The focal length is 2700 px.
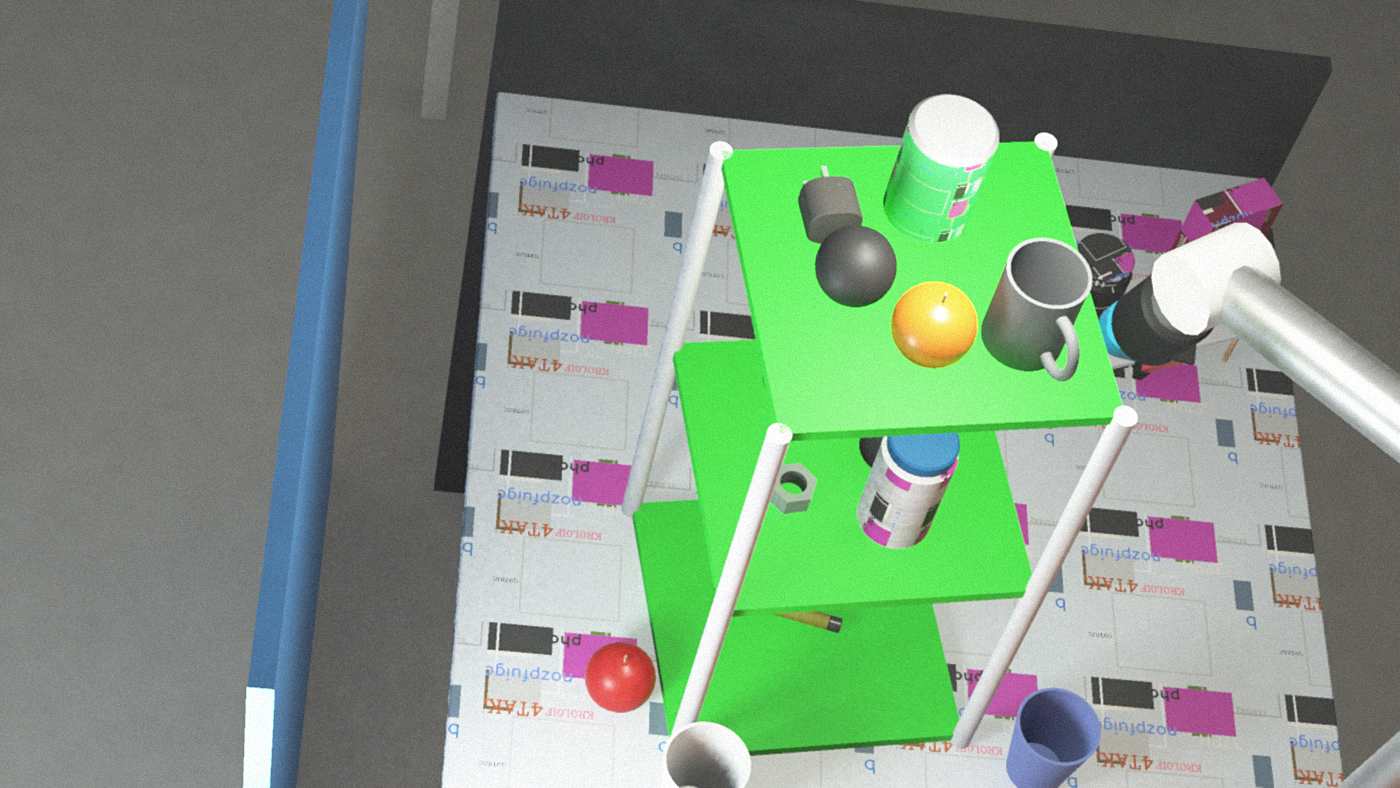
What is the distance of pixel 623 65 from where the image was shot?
116.59 inches

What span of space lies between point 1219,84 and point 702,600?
84.6 centimetres

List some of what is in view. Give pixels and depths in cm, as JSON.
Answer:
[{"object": "can", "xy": [940, 168], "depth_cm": 215.0}, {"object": "cup", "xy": [1051, 738], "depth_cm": 262.6}]

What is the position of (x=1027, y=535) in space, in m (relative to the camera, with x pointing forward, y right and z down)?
(2.778, 0.337, 0.146)

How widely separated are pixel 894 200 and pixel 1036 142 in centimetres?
17.2

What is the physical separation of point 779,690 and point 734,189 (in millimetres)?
599

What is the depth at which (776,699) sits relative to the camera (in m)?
2.61

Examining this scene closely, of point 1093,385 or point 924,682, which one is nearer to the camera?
point 1093,385

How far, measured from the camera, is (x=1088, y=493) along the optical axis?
2243 millimetres

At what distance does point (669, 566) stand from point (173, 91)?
1.65 meters

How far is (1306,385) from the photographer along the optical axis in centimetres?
218.3

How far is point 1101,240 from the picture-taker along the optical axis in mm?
2781

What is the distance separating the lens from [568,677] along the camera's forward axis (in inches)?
102.52

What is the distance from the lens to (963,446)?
2468 mm

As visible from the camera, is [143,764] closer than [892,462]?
No

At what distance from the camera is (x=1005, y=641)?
2457 millimetres

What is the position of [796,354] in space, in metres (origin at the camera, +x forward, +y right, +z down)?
(2.148, 0.077, -0.031)

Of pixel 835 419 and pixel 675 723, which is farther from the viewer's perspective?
pixel 675 723
